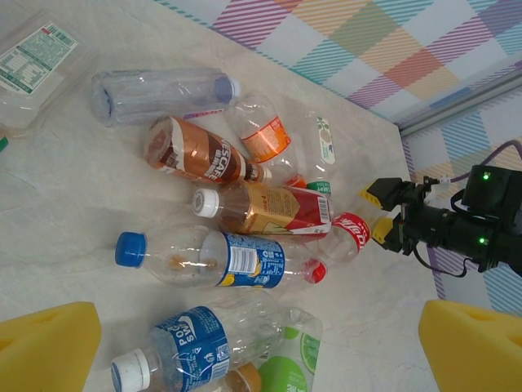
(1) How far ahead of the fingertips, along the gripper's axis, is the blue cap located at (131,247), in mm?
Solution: approximately 158 mm
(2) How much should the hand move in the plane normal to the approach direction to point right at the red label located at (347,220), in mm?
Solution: right: 133 mm; down: 165 mm
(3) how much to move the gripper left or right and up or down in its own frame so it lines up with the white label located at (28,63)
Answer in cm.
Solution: left: 17.9 cm; up: 5.8 cm
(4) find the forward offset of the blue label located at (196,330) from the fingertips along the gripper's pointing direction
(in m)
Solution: approximately 0.129 m
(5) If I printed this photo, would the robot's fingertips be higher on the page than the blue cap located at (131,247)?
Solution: no
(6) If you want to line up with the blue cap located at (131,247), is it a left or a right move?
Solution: left
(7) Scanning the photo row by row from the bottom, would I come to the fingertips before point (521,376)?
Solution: no
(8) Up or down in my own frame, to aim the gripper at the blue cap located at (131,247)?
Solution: down
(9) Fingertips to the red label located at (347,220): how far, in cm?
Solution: approximately 40.0 cm
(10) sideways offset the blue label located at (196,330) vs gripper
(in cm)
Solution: left: 5.2 cm
